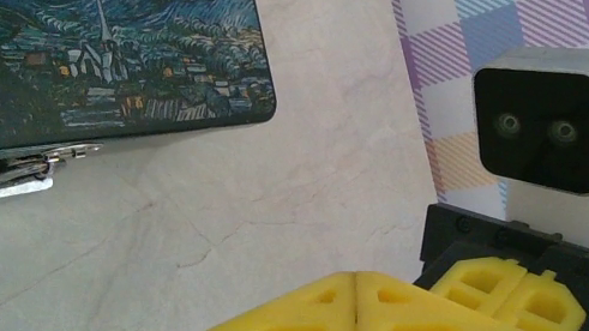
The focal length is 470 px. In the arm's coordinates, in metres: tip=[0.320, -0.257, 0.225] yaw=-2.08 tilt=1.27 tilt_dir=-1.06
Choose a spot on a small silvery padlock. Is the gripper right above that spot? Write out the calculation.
Small silvery padlock: at (26, 172)
Where the gripper would land: left of the picture
Offset right in the picture ≈ -0.001 m
Offset up in the picture ≈ 0.059 m
Picture right, in the arm's axes = (cos(yaw), sin(yaw)) = (cos(-2.08), sin(-2.08)) = (-0.487, -0.873)
Picture up, in the arm's axes = (-sin(yaw), cos(yaw)) = (0.873, -0.487)
Move = offset right × picture right + offset up × picture up = -0.001 × (-0.487, -0.873) + 0.059 × (0.873, -0.487) = (0.052, -0.028) m
Target = tip + move = (0.320, -0.257) + (0.052, -0.028) = (0.372, -0.285) m
Length of the move = √(0.052² + (-0.028)²) = 0.059 m
Lined up (within 0.02 m)? 0.059 ≥ 0.02, so no
